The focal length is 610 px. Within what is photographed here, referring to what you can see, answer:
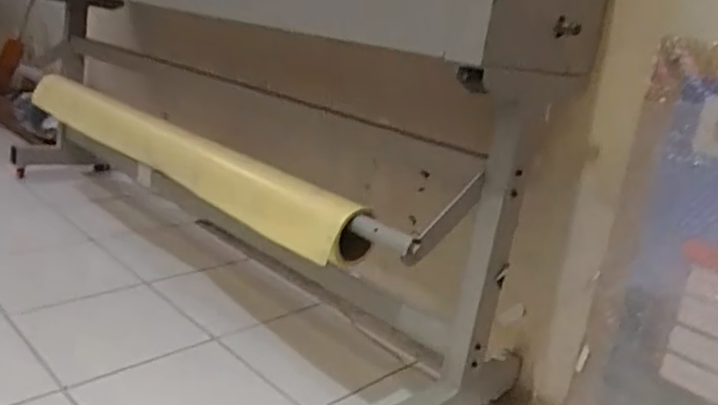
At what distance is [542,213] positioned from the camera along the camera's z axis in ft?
3.526

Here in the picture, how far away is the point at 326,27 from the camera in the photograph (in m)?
1.072

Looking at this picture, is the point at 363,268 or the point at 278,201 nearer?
the point at 278,201

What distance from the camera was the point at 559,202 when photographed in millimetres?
1058

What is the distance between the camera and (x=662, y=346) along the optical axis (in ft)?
3.054

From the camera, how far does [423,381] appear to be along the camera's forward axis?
3.895 ft

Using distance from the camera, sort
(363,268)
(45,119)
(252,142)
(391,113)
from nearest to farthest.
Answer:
(391,113), (363,268), (252,142), (45,119)

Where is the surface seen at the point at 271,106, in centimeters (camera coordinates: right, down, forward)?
(-19.7, -21.7, 138.9)

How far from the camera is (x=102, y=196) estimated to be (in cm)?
205.3

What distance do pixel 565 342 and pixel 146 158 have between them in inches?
36.67

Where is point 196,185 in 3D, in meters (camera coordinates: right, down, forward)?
(-0.308, -0.032, 1.160)

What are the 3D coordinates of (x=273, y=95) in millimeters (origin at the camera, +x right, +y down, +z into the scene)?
(-187, -233, 1341)

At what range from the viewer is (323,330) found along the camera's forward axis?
55.18 inches

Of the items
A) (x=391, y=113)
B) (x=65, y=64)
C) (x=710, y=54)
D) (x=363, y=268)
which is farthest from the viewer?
(x=65, y=64)

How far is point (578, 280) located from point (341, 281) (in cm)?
44.9

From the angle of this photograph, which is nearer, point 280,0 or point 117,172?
point 280,0

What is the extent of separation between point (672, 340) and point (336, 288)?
2.020 feet

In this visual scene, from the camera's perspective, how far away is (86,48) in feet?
6.496

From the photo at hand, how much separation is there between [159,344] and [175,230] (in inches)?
24.81

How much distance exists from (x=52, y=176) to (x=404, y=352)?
1426mm

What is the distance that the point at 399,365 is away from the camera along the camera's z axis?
1.251 m

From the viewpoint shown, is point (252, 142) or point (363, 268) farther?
point (252, 142)

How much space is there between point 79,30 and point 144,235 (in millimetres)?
779
